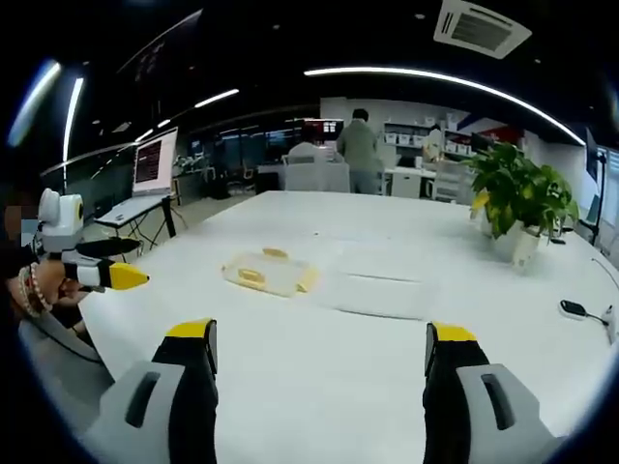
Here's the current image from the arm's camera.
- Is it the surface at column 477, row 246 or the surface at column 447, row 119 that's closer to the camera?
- The surface at column 477, row 246.
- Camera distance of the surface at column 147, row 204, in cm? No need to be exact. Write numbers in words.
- Fifty-one centimetres.
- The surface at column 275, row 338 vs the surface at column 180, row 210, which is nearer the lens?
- The surface at column 275, row 338.
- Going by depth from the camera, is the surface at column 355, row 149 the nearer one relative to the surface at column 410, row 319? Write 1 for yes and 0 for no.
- 0
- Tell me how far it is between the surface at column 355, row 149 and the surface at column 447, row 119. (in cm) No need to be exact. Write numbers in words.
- Four hundred twenty-eight centimetres.
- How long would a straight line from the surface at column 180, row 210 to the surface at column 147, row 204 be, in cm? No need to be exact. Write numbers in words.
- Four hundred fifty-two centimetres.
